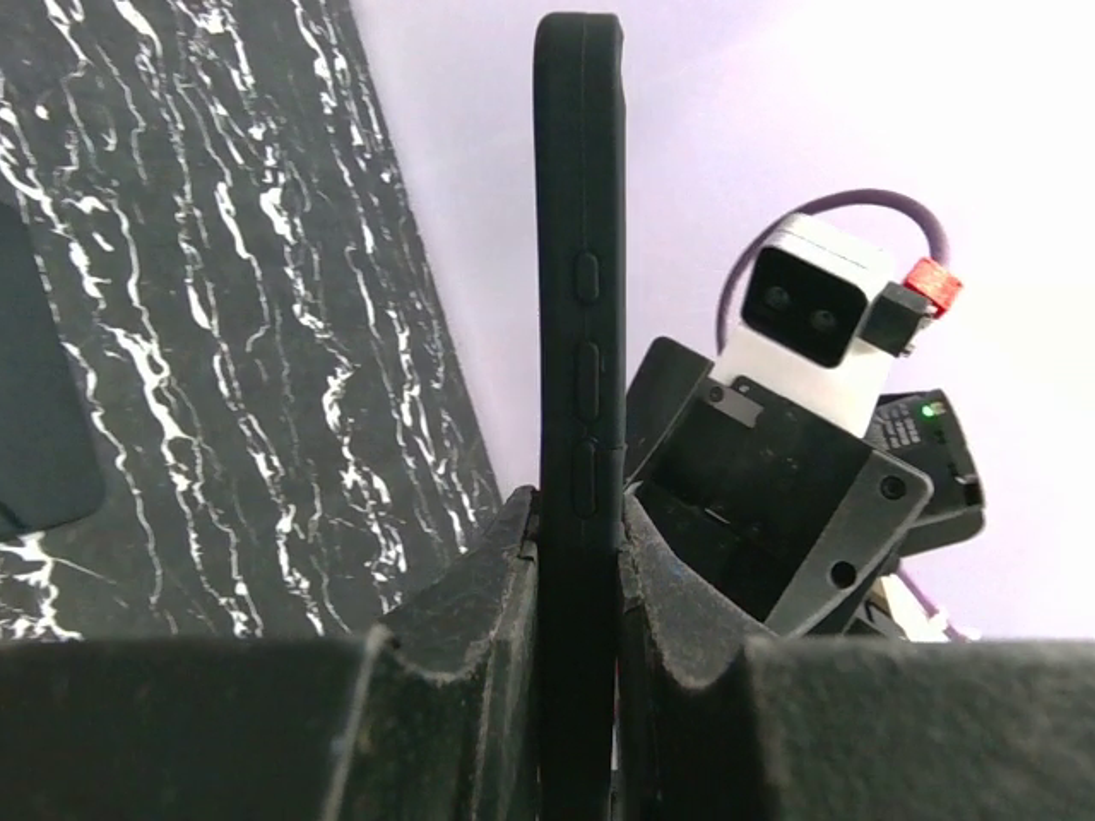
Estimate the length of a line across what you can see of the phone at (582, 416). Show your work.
True span ≈ 1.1 cm
Opposite edges: (543, 416), (623, 416)
Apparent span = 623 - 543 = 80 px
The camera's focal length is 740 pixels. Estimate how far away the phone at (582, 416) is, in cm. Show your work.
Depth = focal length · true span / apparent span = 740 · 1.1 / 80 = 10.2 cm
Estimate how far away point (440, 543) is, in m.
0.640
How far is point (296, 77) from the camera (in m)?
0.612
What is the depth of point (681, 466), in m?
0.255
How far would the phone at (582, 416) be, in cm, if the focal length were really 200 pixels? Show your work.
Depth = focal length · true span / apparent span = 200 · 1.1 / 80 = 2.8 cm
